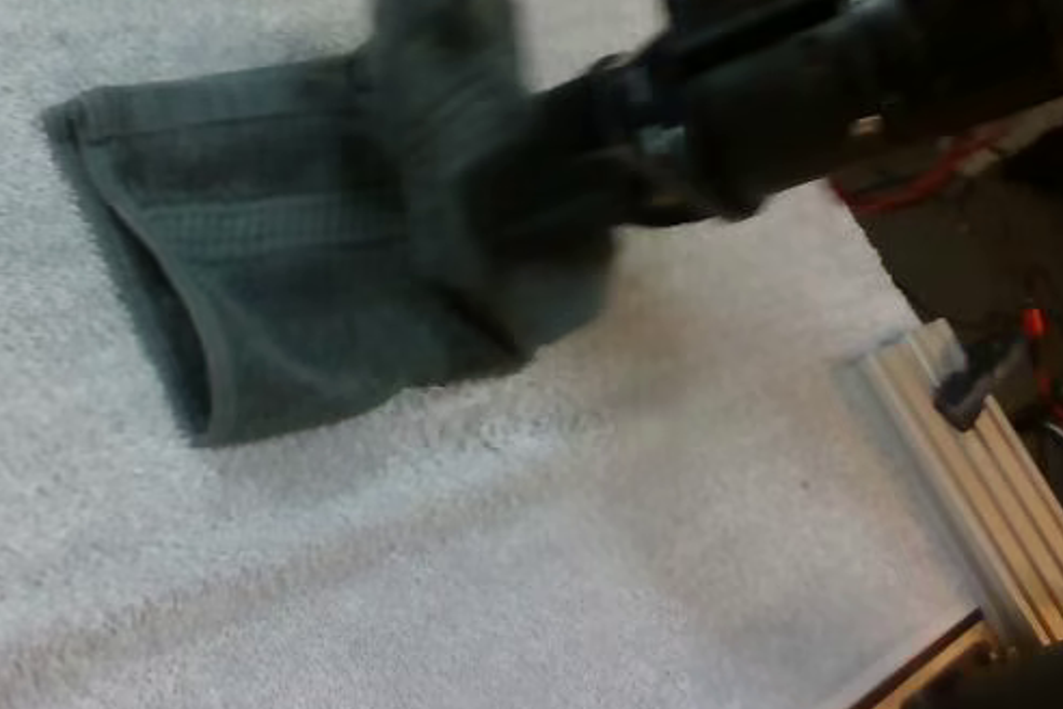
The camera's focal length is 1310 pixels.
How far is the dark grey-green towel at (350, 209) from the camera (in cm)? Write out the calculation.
True span ≈ 13.0 cm
Endpoints: (131, 304), (522, 135)
Span in pixels = √((522 − 131)² + (304 − 135)²) = 426 px
Depth = focal length × true span / span in pixels = 1310 × 13.0 / 426 = 40.0 cm
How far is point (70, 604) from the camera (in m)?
0.349
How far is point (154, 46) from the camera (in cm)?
45.2
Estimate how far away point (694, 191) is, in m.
0.373
